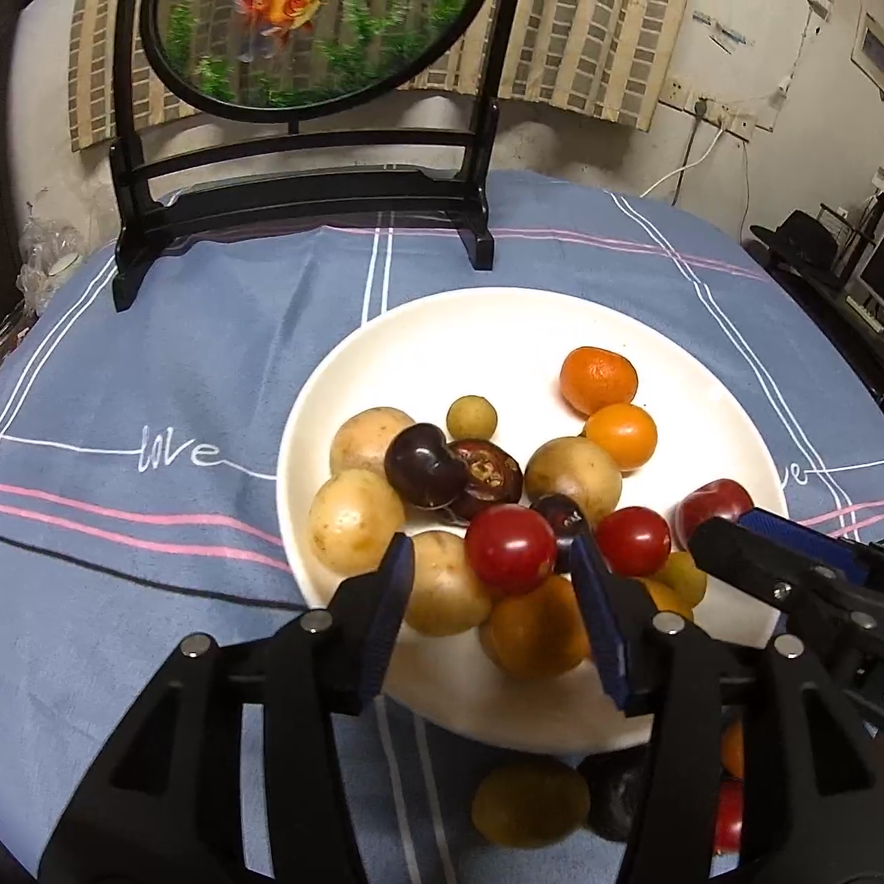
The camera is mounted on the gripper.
If I tell you to grab whichever is farther right in the image, which do you take, the yellow-green fruit at (473, 418) or the red fruit at (724, 498)?
Answer:
the red fruit
Leave the leftmost of the two items and take the other. Which one gets taken, the yellow-green fruit at (473, 418) or the red fruit at (724, 498)?
Answer:
the red fruit
